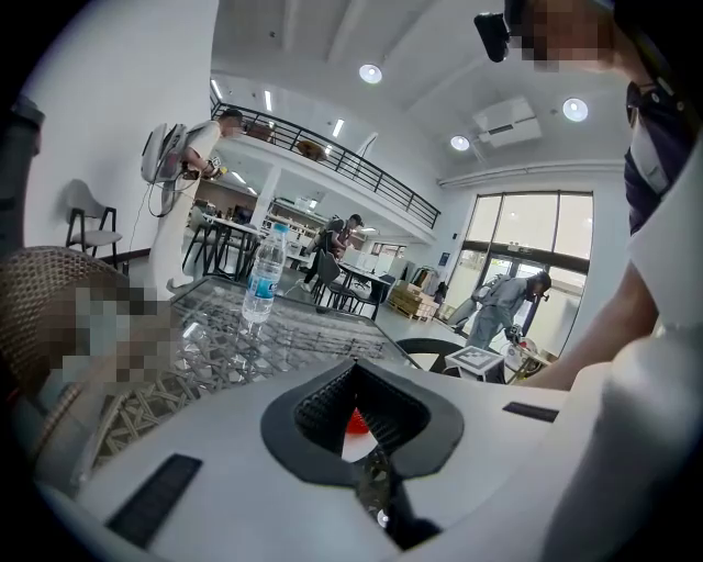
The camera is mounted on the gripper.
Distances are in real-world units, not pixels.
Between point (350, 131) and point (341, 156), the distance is 1.4 m.
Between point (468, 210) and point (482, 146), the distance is 1.8 m.
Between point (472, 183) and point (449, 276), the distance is 2.6 m.
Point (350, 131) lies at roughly 4.0 m from the camera.
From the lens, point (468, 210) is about 3.7 m away.
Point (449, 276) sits 4.0 m from the camera.
